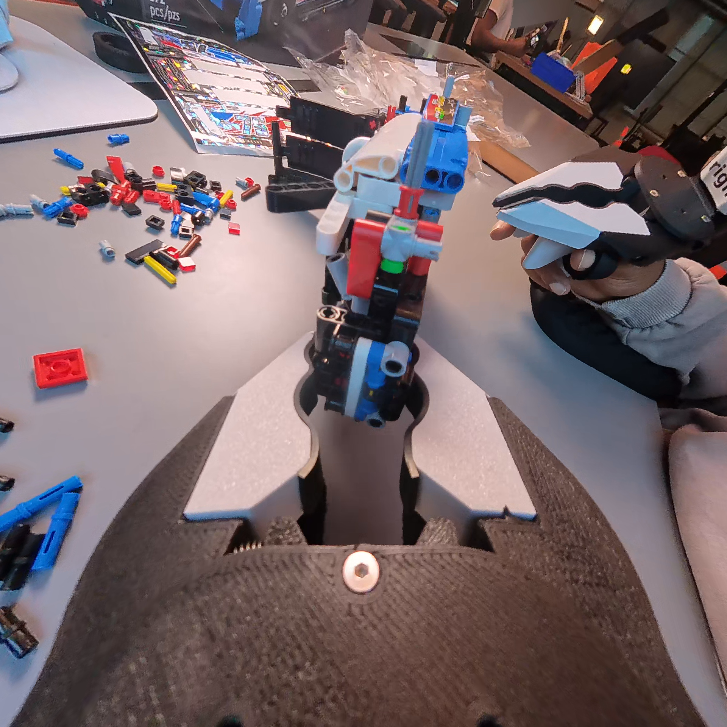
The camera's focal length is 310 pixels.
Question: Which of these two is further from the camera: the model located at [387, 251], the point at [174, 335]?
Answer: That's the point at [174, 335].

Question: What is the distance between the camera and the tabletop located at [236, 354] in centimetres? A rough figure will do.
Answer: 18 centimeters from the camera.

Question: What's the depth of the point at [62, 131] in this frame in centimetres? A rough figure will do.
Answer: 22 centimeters or so.

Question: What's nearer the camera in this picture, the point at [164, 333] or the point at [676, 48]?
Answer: The closer one is the point at [164, 333].

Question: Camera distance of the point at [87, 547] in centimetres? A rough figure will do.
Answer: The camera is 11 centimeters from the point at [87, 547].

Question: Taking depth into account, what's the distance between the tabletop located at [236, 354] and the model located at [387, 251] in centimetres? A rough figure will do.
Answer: Around 12 centimeters.

